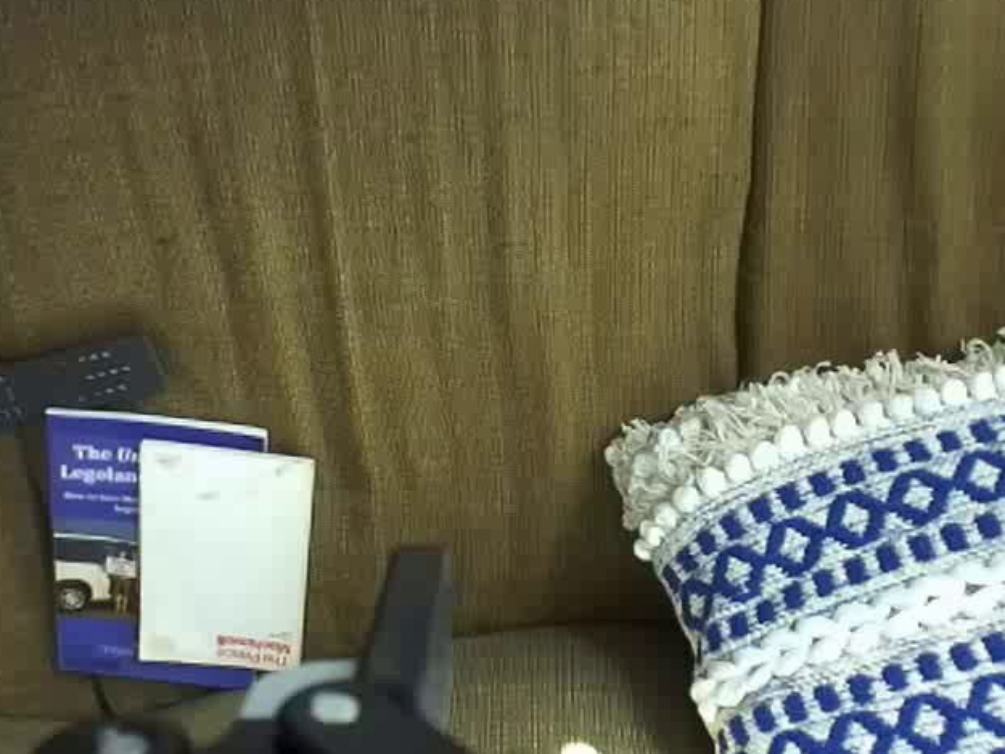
1. If air were blown at the white book near (225, 499) from the outside inward toward the photo's middle, which way would the white book near (225, 499) be pushed, left or right?
Options: right | left
right
2. Would tapping the blue book near (97, 558) from the right move it closer to the middle of the image?
Options: no | yes
no
